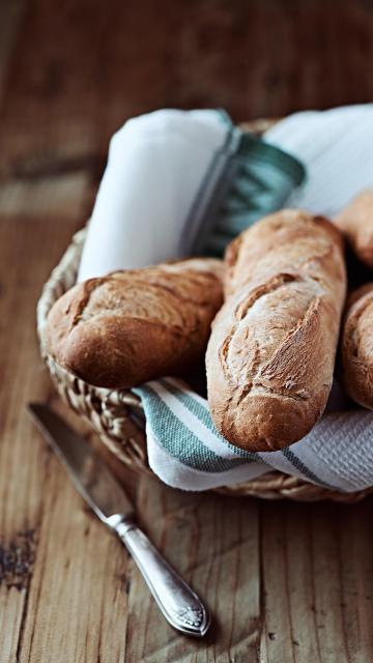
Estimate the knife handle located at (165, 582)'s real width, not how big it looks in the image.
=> 2 cm
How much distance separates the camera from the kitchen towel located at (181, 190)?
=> 110 cm
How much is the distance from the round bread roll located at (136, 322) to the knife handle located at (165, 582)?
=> 17 cm
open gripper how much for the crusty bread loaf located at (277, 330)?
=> 8 cm
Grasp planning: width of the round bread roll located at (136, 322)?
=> 7 cm
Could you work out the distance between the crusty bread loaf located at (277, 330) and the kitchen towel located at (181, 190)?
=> 25 cm
